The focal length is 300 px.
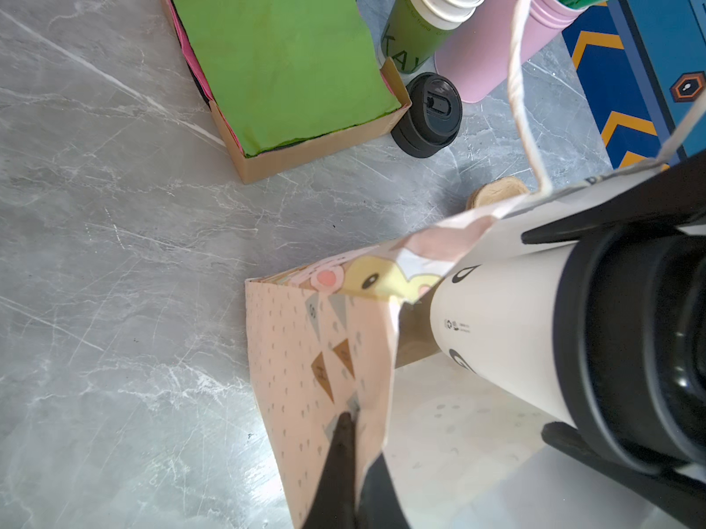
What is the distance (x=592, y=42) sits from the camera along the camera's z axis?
601 millimetres

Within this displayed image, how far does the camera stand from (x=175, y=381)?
11.11 inches

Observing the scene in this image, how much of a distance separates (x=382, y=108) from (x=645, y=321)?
320 millimetres

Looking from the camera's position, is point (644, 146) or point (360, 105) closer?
point (360, 105)

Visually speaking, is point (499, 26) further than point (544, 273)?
Yes

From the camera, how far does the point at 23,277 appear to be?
254mm

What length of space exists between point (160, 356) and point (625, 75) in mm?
896

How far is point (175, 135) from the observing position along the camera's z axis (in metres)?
0.31

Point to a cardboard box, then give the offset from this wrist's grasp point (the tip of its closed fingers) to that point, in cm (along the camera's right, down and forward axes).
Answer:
(309, 150), offset (-4.9, -16.6, 22.9)

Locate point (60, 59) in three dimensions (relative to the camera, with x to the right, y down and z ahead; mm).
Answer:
(-279, -184, 283)

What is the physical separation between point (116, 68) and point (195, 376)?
0.981 ft

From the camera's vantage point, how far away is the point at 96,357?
26.5 centimetres

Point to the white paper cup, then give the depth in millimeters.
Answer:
(492,316), 152 millimeters

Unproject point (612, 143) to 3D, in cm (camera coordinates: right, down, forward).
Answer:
(56.5, -24.7, 63.6)

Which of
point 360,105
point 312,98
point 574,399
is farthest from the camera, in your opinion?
point 360,105

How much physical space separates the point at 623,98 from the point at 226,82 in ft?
2.49

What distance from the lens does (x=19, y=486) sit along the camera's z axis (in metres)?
0.24

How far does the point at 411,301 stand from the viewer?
71mm

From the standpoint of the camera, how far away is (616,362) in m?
0.10

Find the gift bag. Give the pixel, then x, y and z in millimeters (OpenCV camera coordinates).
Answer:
(305, 358), at (-20, 36, 124)

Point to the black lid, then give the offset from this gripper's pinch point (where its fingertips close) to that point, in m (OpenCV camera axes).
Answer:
(658,358), offset (0.097, -0.021, -0.001)
